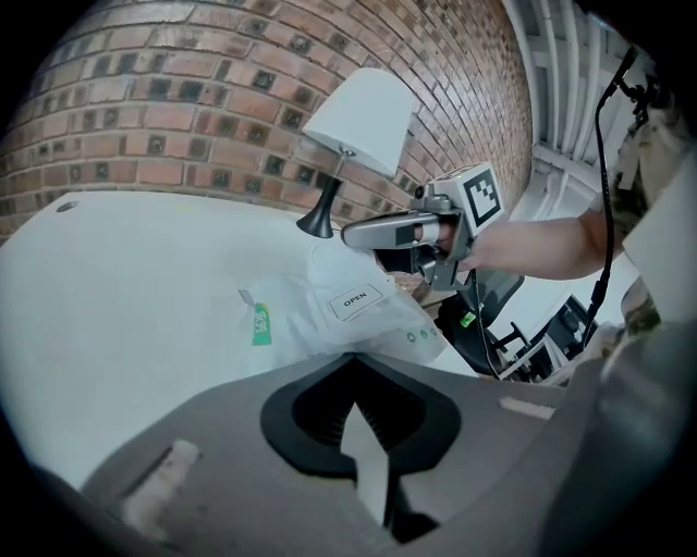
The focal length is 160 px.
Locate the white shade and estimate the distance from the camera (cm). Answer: x=358, y=122, 21.0 centimeters
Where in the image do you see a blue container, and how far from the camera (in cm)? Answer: Not found.
